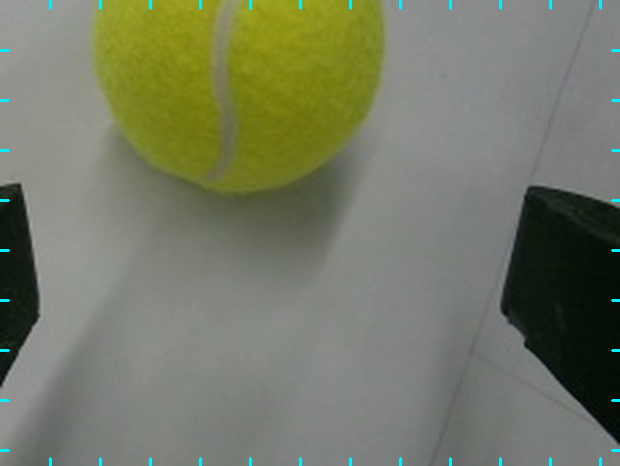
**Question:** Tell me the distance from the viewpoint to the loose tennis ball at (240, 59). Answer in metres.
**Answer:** About 0.108 m

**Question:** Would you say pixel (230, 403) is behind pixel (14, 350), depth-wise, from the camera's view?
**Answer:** Yes

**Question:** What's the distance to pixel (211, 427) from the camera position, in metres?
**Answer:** About 0.124 m

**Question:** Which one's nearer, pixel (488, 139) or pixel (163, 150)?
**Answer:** Pixel (163, 150)

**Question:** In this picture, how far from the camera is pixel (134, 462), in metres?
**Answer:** About 0.115 m

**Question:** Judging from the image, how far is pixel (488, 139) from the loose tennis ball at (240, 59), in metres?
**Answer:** About 0.112 m

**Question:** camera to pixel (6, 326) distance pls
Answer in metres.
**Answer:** About 0.087 m

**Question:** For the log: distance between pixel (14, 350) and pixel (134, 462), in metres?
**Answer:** About 0.041 m

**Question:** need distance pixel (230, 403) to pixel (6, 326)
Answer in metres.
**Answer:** About 0.056 m

